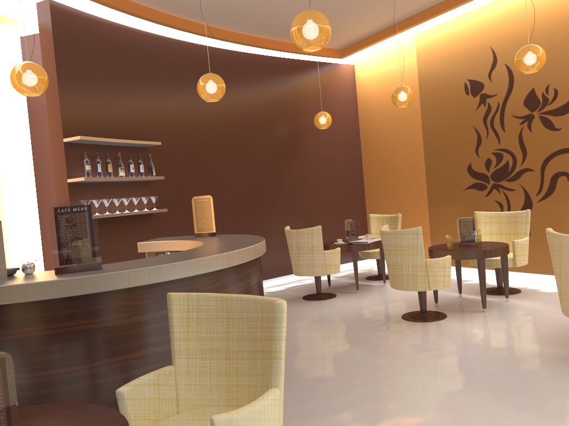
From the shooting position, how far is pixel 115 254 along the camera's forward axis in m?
5.97

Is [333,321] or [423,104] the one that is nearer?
[333,321]

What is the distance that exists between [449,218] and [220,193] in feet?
11.8

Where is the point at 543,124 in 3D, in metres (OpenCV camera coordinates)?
(3.35, -1.15, 6.37)

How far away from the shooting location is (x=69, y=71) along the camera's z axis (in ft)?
18.2

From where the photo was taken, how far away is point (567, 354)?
12.8 feet

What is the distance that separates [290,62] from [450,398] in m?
6.55

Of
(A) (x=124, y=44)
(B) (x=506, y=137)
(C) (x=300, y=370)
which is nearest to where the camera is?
(C) (x=300, y=370)

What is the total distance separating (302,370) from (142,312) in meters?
1.69

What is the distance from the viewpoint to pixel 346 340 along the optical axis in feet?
15.6

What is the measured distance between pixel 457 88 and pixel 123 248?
533cm

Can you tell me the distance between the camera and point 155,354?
290cm

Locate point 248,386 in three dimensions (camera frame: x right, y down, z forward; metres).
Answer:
(-0.17, 0.81, 2.30)

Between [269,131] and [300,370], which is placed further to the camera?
[269,131]

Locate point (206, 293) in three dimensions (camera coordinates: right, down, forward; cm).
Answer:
(-38, 40, 242)

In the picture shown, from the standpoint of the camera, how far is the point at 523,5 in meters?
6.46

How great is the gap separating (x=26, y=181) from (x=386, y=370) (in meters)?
4.62

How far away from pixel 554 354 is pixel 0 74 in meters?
6.24

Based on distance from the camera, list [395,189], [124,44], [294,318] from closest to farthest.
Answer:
[294,318]
[124,44]
[395,189]

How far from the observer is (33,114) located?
6409mm

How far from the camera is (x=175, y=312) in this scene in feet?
7.81

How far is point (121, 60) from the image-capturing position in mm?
6236

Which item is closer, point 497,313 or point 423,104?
point 497,313
